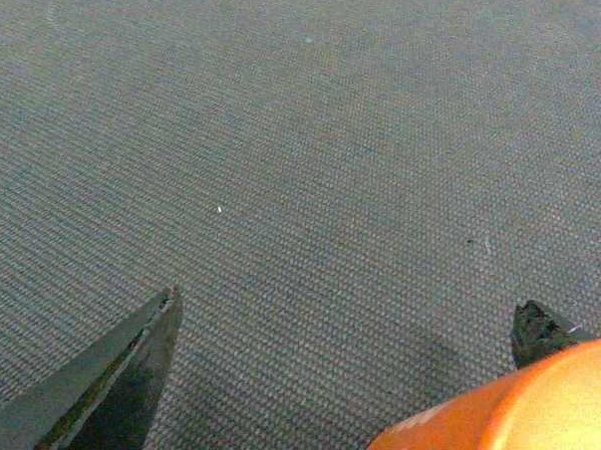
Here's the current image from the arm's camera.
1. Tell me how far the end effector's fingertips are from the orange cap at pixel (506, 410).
54 millimetres
